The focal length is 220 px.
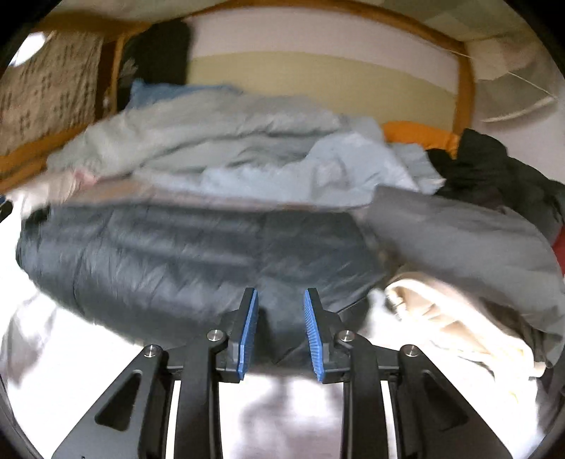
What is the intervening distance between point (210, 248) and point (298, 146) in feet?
1.91

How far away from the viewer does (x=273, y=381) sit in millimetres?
168

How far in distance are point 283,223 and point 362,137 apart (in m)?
0.49

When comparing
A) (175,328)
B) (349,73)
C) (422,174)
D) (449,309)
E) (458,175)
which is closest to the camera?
(175,328)

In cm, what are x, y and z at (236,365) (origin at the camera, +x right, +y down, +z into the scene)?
(-1.6, 4.5, 6.6)

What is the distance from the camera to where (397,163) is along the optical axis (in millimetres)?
487

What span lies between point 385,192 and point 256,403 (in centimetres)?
27.3

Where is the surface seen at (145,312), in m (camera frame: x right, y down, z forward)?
(-0.110, 0.060, 0.143)

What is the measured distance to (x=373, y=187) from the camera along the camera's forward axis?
0.53 metres

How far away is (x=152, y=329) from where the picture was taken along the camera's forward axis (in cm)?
14.1

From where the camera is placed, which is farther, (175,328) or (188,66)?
(188,66)

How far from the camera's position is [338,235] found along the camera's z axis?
19.3cm

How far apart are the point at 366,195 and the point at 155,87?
1.15m

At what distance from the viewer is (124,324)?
143mm

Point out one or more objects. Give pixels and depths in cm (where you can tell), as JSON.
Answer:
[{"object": "dark navy quilted jacket", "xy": [184, 254], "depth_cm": 17.2}, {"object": "rumpled pale blue duvet", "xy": [247, 148], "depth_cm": 60.9}, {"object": "grey garment", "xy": [459, 240], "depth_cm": 16.4}, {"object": "white bed sheet", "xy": [71, 370]}, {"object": "orange cushion", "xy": [420, 136], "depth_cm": 70.7}, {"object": "cream-coloured cloth", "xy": [451, 317], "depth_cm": 16.6}]

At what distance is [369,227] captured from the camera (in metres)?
0.21

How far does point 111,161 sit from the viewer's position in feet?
1.88

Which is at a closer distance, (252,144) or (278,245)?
(278,245)
